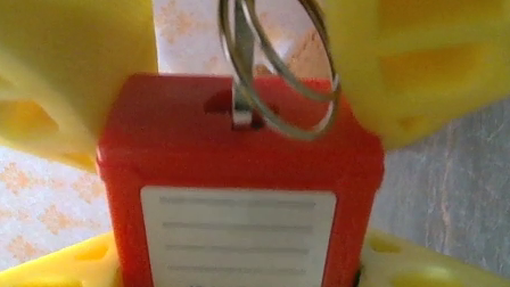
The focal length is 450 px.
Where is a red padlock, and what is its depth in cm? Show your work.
Pixel: (239, 150)
Edges: (108, 201), (368, 218)
Size in the image = √((368 − 108)² + (218 − 201)²) = 261 px
Physical size ≈ 3.7 cm
Depth = focal length × physical size ÷ size in the image = 450 × 3.7 ÷ 261 = 6.4 cm
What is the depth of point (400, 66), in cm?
5.1
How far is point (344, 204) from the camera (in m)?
0.063
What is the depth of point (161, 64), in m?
0.634
